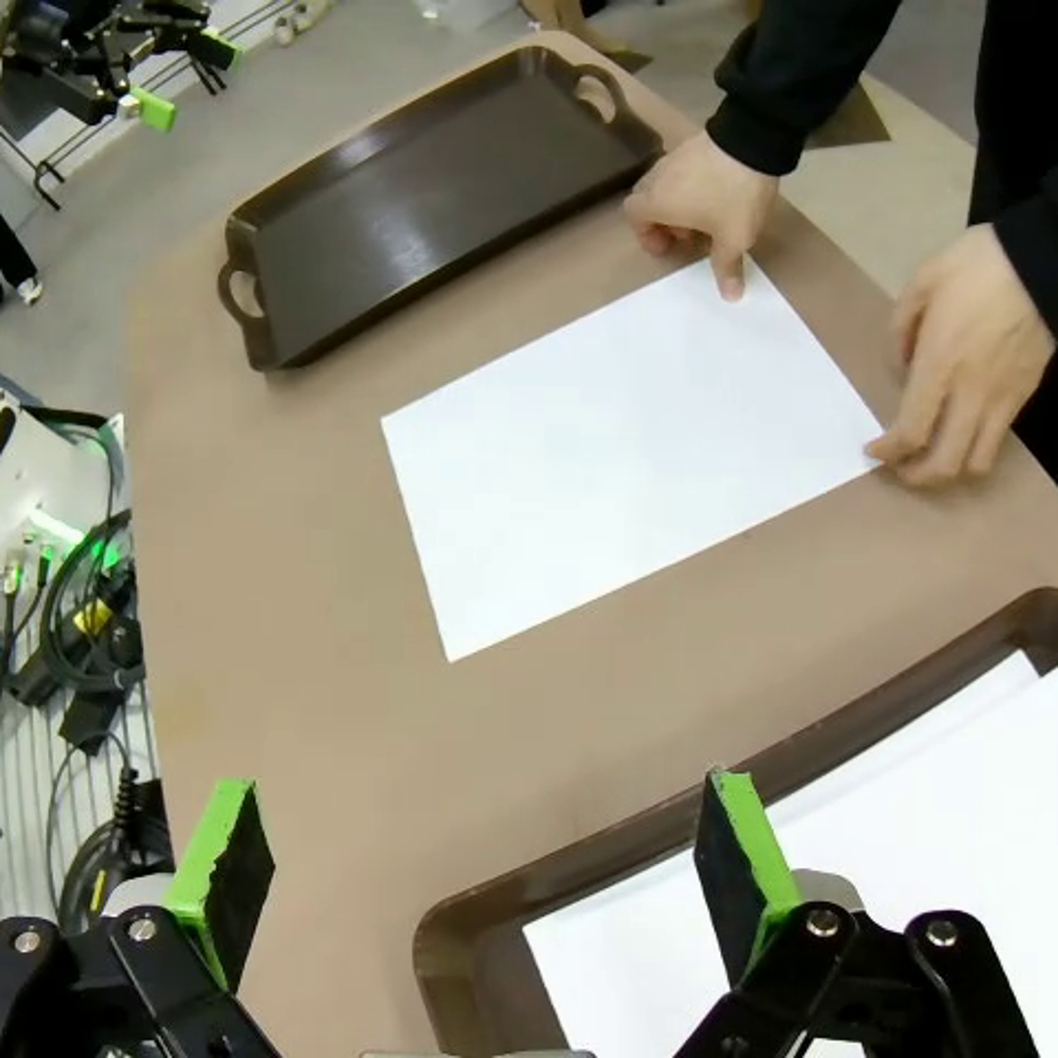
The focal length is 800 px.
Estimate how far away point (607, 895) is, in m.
0.377
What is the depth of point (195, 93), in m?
3.743
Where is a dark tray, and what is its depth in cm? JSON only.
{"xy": [525, 142], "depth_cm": 68.3}
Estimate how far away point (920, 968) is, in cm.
7.7
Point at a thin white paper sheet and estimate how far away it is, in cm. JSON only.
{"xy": [673, 419], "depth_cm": 49.2}
